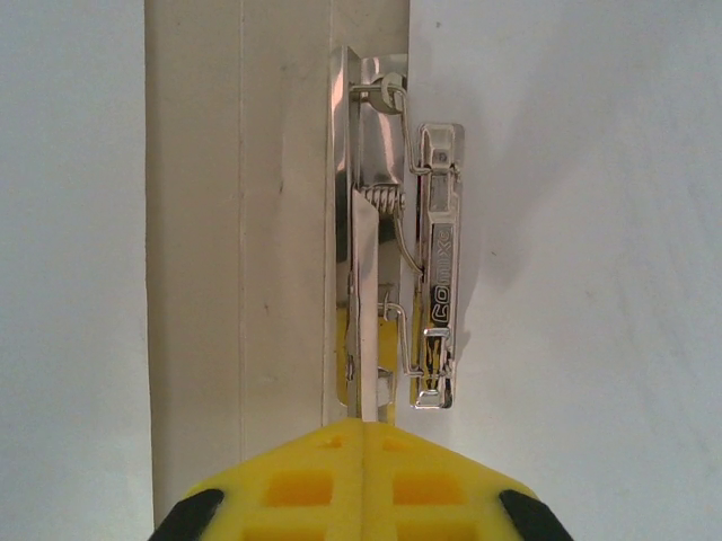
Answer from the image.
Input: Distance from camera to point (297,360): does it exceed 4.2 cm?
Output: Yes
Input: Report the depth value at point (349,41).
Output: Around 9.7 cm
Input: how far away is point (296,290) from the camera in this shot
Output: Around 10.1 cm
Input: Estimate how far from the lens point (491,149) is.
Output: Around 10.4 cm
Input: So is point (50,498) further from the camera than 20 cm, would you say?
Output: No
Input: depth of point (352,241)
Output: Around 9.6 cm
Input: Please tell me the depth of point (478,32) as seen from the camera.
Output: Around 10.0 cm
